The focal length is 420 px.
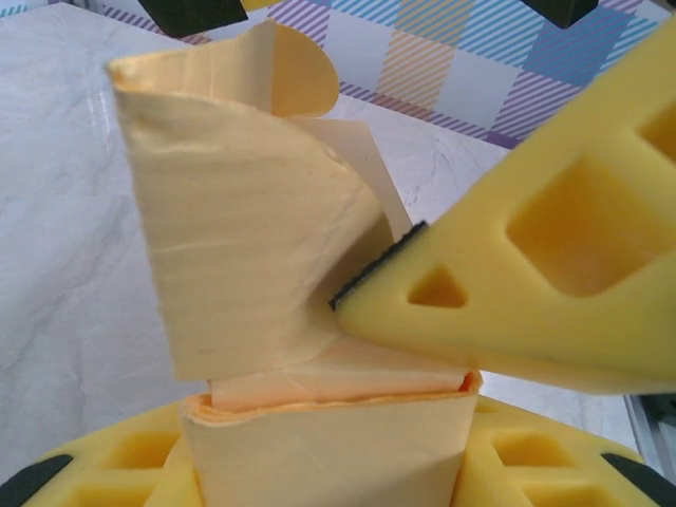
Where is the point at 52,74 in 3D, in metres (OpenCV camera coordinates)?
(-0.292, -0.188, 0.429)

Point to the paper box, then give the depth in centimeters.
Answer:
(254, 232), 4.9 centimeters

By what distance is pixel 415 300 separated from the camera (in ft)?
0.148

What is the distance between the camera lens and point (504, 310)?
3.9 cm

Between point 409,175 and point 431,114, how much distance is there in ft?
0.719

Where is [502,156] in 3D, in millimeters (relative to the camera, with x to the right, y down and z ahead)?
(212, -122, 514)

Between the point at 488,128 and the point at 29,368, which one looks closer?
the point at 29,368

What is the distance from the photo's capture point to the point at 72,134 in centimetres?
36.4

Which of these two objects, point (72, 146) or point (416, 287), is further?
point (72, 146)

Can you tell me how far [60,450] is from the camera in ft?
0.207

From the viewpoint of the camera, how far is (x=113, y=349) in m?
0.234

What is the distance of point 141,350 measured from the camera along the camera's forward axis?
0.778 ft

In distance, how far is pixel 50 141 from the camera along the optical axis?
352mm

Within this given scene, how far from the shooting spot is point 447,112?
596 mm

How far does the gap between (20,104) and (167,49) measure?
21.2cm

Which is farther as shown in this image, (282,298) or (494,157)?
(494,157)

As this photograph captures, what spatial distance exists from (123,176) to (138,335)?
15.8cm

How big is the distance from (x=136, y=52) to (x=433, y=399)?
0.582 metres
